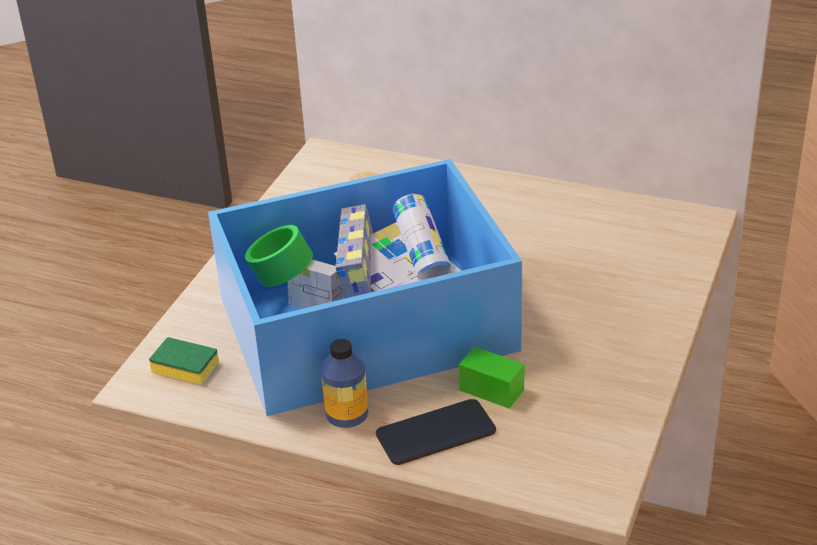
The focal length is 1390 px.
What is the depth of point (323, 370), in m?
1.956
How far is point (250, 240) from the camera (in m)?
2.191
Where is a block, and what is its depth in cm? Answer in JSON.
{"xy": [491, 377], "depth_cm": 199.6}
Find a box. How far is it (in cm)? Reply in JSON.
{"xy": [315, 286], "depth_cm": 213.7}
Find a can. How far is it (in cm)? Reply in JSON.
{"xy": [421, 237], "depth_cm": 206.6}
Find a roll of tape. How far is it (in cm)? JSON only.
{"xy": [279, 255], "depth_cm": 210.0}
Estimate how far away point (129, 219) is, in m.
3.788
